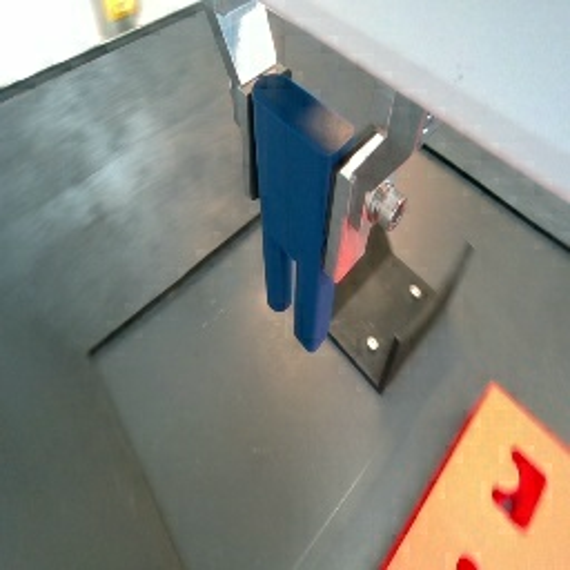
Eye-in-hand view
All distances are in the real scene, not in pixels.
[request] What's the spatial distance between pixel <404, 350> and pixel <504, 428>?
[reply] 3.5 in
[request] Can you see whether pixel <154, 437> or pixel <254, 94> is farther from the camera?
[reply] pixel <154, 437>
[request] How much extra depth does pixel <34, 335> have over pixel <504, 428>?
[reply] 2.2 in
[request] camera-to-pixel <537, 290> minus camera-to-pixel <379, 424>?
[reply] 2.7 in
